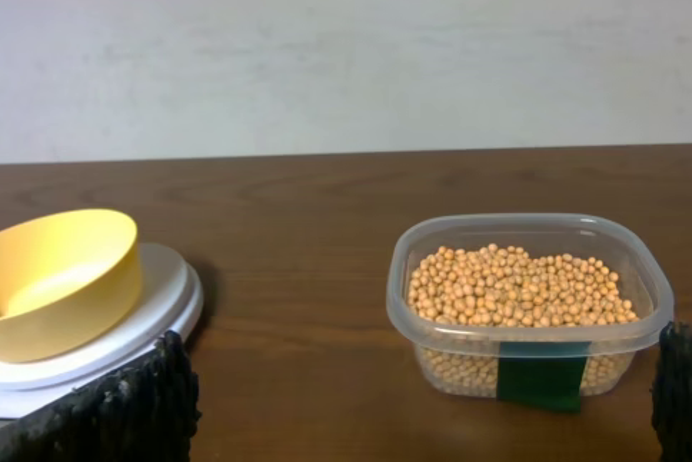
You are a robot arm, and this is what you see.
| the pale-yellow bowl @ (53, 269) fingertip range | 357 mm. |
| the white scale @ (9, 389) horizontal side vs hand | Left. |
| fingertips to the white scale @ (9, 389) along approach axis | 132 mm. |
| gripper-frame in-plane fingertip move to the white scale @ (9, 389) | 243 mm left, 136 mm down. |
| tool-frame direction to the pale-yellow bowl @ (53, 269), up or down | Down. |
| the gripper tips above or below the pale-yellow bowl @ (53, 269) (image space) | Below. |
